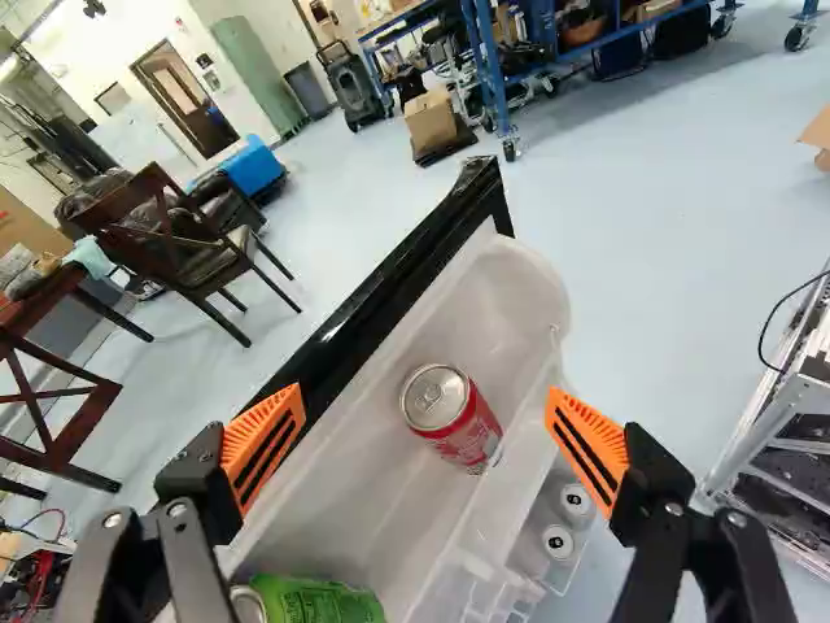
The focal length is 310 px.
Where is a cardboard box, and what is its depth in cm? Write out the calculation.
Location: (428, 113)
Edge pixels: (407, 125), (451, 112)
Size in pixels = √((451 - 407)² + (125 - 112)²) = 46 px
Physical size ≈ 35.5 cm
Distance from the camera = focal length · physical size / size in pixels = 310 · 35.5 / 46 = 239.2 cm
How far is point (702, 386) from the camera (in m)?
0.812
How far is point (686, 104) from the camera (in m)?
1.695
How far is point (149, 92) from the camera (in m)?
4.767
